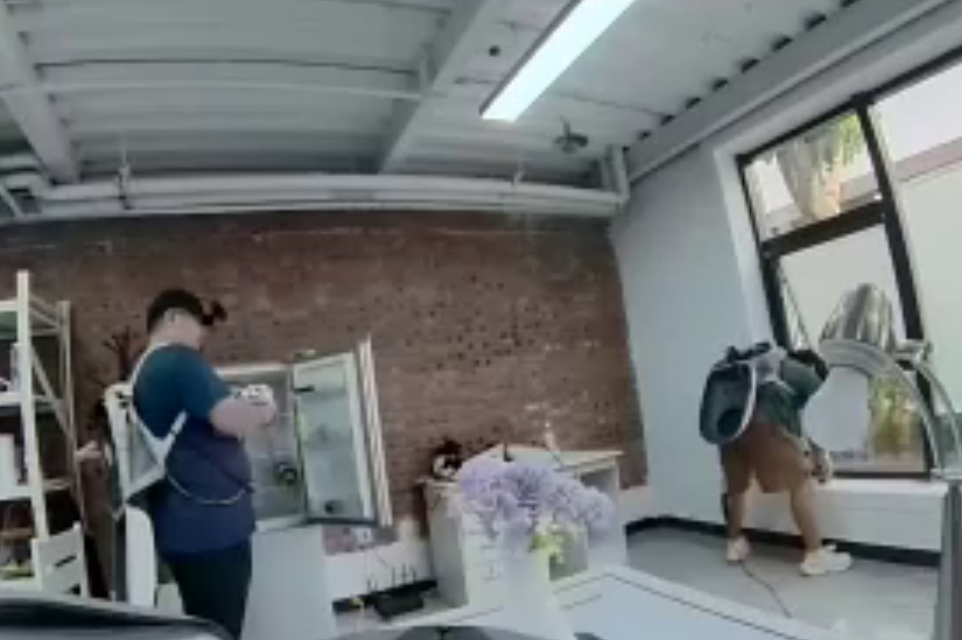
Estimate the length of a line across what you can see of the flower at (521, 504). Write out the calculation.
Actual span: about 17.5 cm
Opposite edges: (454, 499), (615, 513)
Span in the image = sqrt((615 - 454)^2 + (513 - 499)^2) = 162 px
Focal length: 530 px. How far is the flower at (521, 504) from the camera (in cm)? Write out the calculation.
Depth = focal length * actual span / span in the image = 530 * 17.5 / 162 = 57.3 cm
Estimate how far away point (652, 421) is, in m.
3.908
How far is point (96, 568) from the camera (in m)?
2.501
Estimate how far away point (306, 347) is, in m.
3.187
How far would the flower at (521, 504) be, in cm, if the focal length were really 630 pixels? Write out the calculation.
Depth = focal length * actual span / span in the image = 630 * 17.5 / 162 = 68.1 cm
